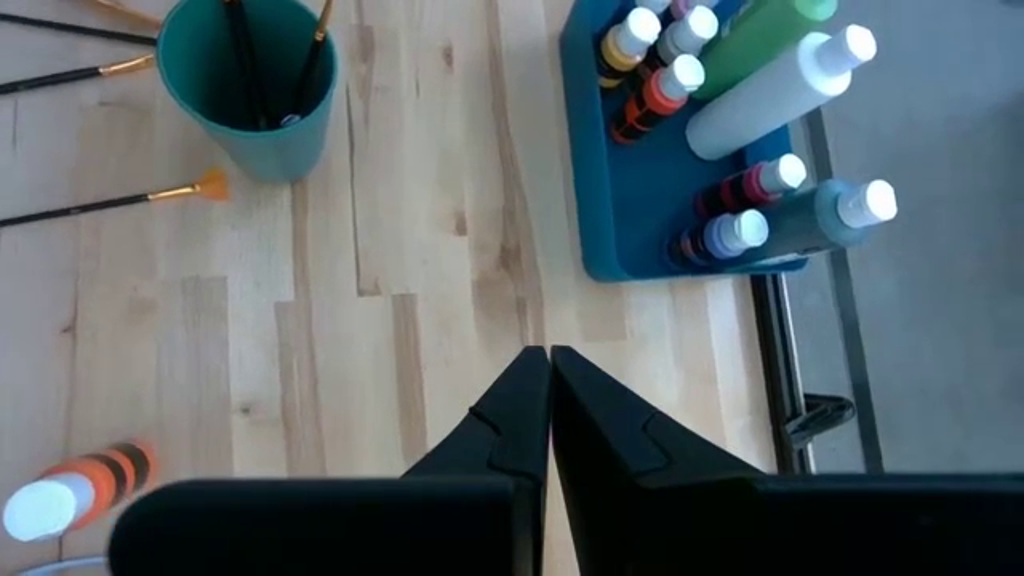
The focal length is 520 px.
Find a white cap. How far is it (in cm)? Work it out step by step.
Location: (866, 207)
Edges: (860, 185), (873, 225)
Size in the image = √((873 − 860)² + (225 − 185)²) = 42 px
True size ≈ 2.7 cm
Distance from the camera = focal length × true size / size in the image = 520 × 2.7 / 42 = 33.4 cm
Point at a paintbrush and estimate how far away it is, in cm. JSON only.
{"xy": [208, 189], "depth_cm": 36.5}
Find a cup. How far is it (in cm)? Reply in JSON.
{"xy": [276, 154], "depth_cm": 30.4}
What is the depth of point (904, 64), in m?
1.88
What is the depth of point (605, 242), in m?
0.39
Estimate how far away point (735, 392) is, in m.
0.47
